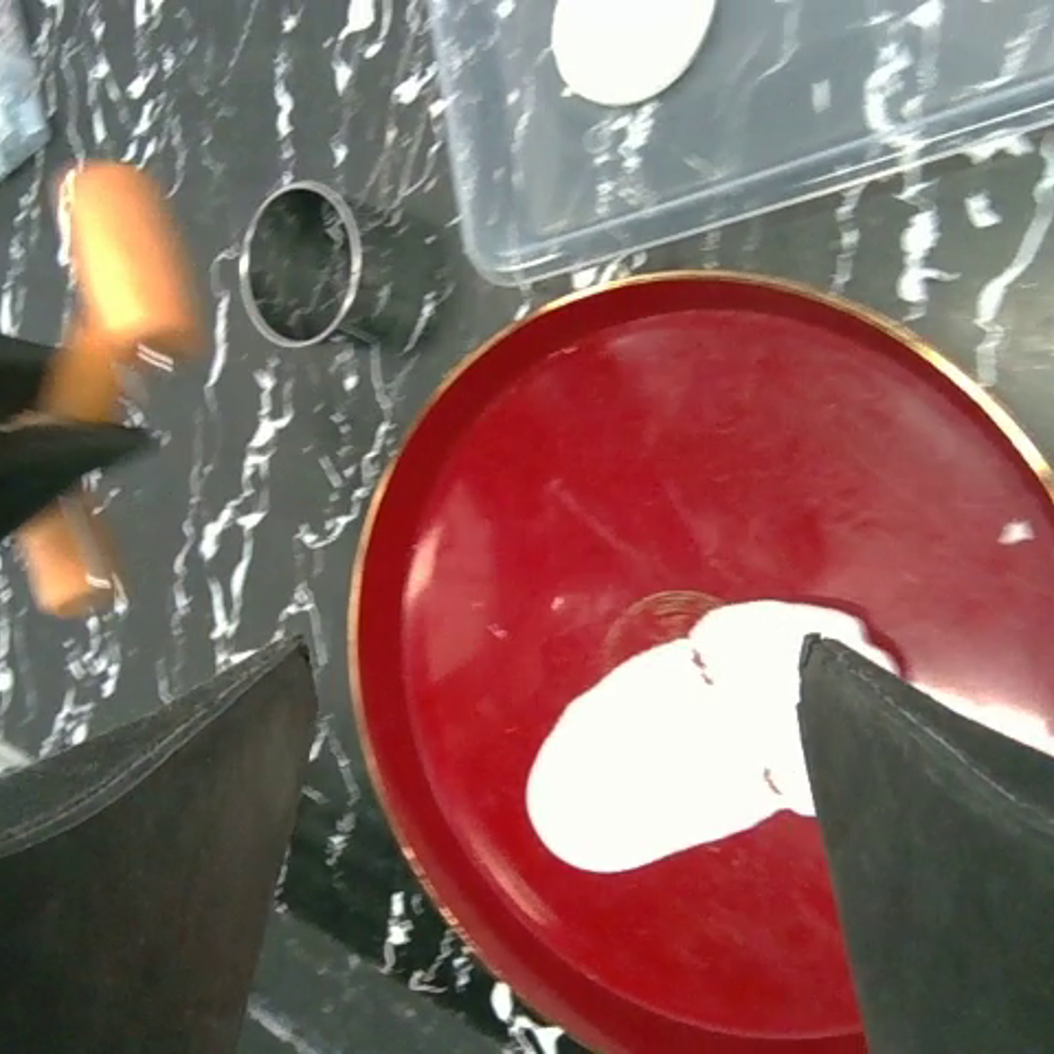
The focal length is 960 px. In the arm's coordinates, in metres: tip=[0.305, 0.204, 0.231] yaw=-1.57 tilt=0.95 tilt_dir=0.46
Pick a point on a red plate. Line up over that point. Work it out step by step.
Red plate: at (703, 444)
Spot straight below the gripper: (859, 557)
Gap right in the picture ~ -0.058 m
Gap up in the picture ~ 0.040 m
Picture right, in the arm's axes = (cos(yaw), sin(yaw)) = (cos(-1.57), sin(-1.57)) = (0.001, -1.000)
Picture up, in the arm's axes = (-sin(yaw), cos(yaw)) = (1.000, 0.001)
Move = gap right * picture right + gap up * picture up = -0.058 * (0.001, -1.000) + 0.040 * (1.000, 0.001) = (0.040, 0.058) m
Target = tip + move = (0.305, 0.204) + (0.040, 0.058) = (0.345, 0.262) m
Distance to move = sqrt(0.040**2 + 0.058**2) = 0.070 m
Lined up before moving (within 0.02 m)? 0.070 >= 0.02, so no
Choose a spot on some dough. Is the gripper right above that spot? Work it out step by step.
Dough: at (637, 49)
Spot straight below the gripper: (859, 557)
Gap right in the picture ~ -0.083 m
Gap up in the picture ~ 0.190 m
Picture right, in the arm's axes = (cos(yaw), sin(yaw)) = (cos(-1.57), sin(-1.57)) = (0.001, -1.000)
Picture up, in the arm's axes = (-sin(yaw), cos(yaw)) = (1.000, 0.001)
Move = gap right * picture right + gap up * picture up = -0.083 * (0.001, -1.000) + 0.190 * (1.000, 0.001) = (0.190, 0.083) m
Target = tip + move = (0.305, 0.204) + (0.190, 0.083) = (0.495, 0.287) m
Distance to move = sqrt(0.190**2 + 0.083**2) = 0.207 m
Lined up (within 0.02 m)? 0.207 >= 0.02, so no
